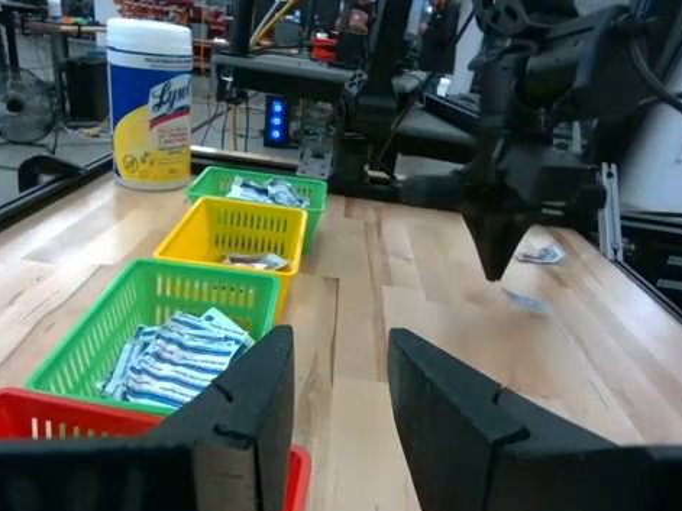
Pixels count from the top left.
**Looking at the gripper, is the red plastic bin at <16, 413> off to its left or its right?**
From what I can see, left.

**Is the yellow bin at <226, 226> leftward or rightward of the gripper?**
Left, that's it.

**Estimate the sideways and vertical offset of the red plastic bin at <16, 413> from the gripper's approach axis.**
Go 15.1 cm left and 9.1 cm down.

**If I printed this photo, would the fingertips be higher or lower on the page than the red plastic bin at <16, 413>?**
The fingertips are higher in the photo.

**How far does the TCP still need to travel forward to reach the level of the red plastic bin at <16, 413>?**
Close to 9.3 cm.

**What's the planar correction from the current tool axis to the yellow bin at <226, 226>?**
It's 9.4 cm left and 8.0 cm down.

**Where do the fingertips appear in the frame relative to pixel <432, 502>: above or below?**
The fingertips appear above pixel <432, 502> in the frame.

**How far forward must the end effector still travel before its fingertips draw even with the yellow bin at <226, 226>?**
Around 39.9 cm to go.

